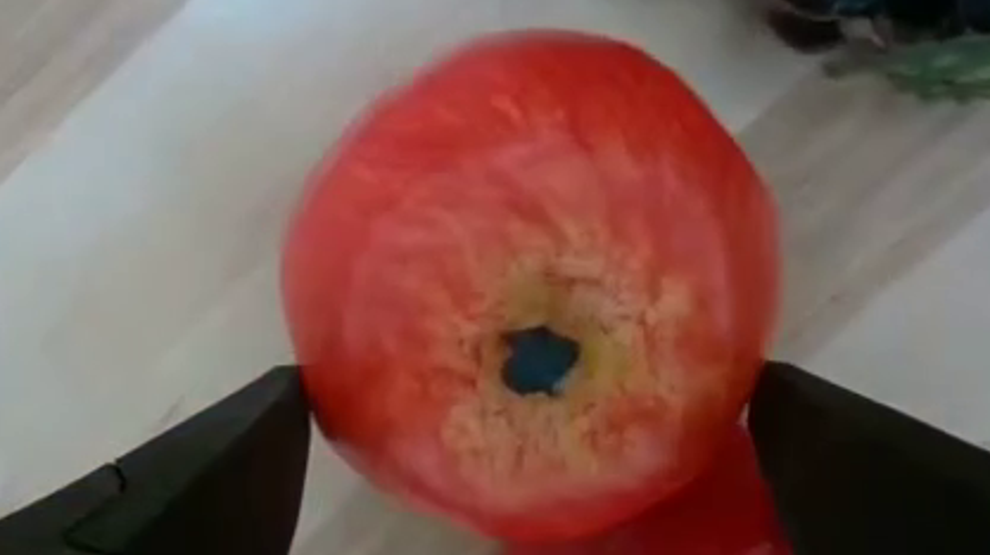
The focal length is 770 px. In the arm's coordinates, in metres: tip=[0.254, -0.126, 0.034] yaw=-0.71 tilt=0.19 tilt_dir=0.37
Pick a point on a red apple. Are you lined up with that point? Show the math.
Red apple: at (528, 285)
Spot straight below the gripper: (529, 402)
Error right in the picture ~ -0.003 m
Error up in the picture ~ 0.021 m
Picture right, in the arm's axes = (cos(yaw), sin(yaw)) = (cos(-0.71), sin(-0.71)) = (0.758, -0.652)
Picture up, in the arm's axes = (-sin(yaw), cos(yaw)) = (0.652, 0.758)
Move = error right * picture right + error up * picture up = -0.003 * (0.758, -0.652) + 0.021 * (0.652, 0.758) = (0.011, 0.018) m
Target = tip + move = (0.254, -0.126) + (0.011, 0.018) = (0.265, -0.108) m
Distance to move = sqrt(0.011**2 + 0.018**2) = 0.021 m
Lined up (within 0.02 m)? 0.021 >= 0.02, so no
